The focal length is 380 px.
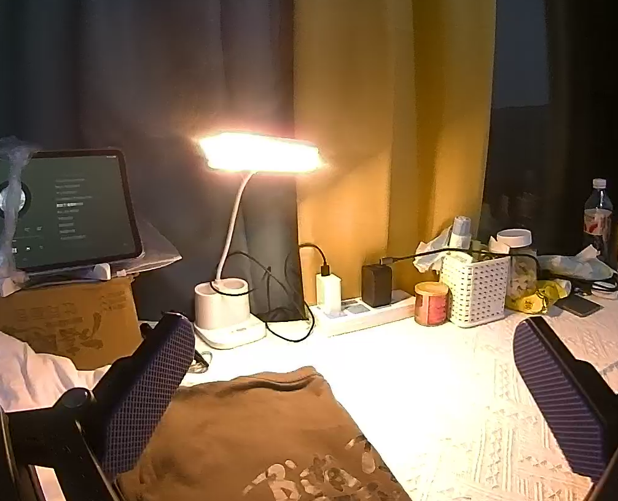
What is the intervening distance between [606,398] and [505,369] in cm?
45.7

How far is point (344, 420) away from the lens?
366 millimetres

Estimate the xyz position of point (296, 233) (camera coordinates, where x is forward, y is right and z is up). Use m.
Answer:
(0.617, -0.021, 0.027)

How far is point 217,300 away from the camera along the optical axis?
1.868ft

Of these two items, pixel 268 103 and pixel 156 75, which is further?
pixel 268 103

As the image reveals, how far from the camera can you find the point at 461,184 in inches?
23.15

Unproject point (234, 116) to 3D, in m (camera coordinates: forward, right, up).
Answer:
(0.499, -0.108, 0.185)

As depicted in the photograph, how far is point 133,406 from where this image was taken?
3.05 inches

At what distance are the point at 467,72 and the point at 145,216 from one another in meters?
0.552

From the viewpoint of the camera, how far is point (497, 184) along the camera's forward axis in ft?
3.114

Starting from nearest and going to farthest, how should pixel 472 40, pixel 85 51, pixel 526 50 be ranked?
pixel 85 51, pixel 472 40, pixel 526 50

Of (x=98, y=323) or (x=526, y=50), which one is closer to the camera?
(x=98, y=323)

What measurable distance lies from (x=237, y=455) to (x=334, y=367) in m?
0.217

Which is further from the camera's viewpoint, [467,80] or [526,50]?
[526,50]

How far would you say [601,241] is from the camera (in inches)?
24.98

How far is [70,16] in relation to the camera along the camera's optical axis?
409 millimetres

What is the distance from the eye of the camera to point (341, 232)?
0.615 m

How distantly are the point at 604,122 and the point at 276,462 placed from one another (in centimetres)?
127.1

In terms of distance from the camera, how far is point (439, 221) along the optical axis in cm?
63.2

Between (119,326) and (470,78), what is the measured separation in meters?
0.641

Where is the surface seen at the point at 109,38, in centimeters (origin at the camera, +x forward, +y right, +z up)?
(42.7, -30.3, 29.2)

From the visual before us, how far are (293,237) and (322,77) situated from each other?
25.8cm

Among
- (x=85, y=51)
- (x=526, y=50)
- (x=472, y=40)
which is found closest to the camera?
(x=85, y=51)
